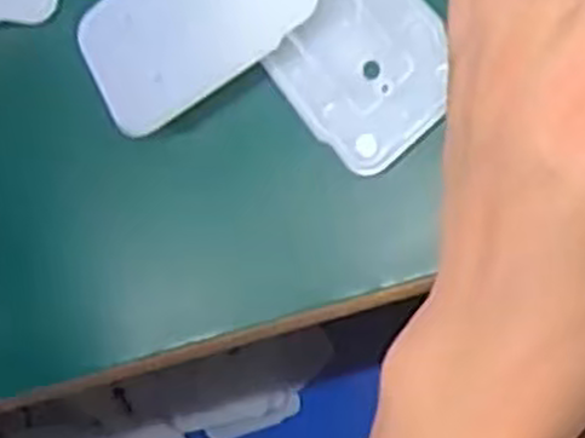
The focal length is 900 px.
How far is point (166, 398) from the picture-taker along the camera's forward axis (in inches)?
23.59

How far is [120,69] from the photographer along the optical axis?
10.89 inches

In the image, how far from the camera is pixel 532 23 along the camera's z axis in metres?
0.19

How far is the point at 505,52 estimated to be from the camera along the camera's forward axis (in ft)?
0.63

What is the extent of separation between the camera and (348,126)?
25.4cm

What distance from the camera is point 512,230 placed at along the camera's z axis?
18.9cm

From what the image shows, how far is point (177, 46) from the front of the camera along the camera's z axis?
0.27 meters
